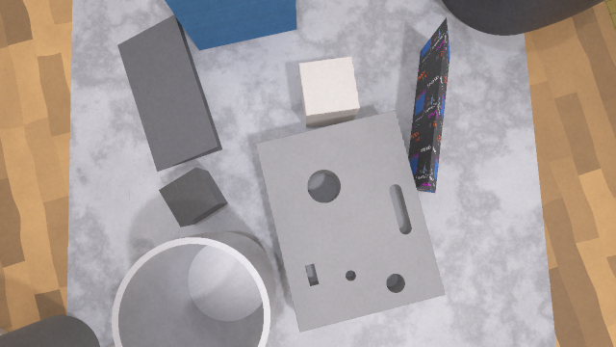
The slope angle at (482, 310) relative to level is 0 degrees.
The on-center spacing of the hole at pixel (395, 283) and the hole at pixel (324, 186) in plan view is 0.095 metres.
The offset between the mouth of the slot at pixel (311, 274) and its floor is 0.012 metres.
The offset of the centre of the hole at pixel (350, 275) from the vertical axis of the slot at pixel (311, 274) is 0.031 metres.
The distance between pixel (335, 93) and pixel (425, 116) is 0.079 metres.
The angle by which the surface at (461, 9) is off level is 75 degrees.
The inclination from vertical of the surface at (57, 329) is 3 degrees.
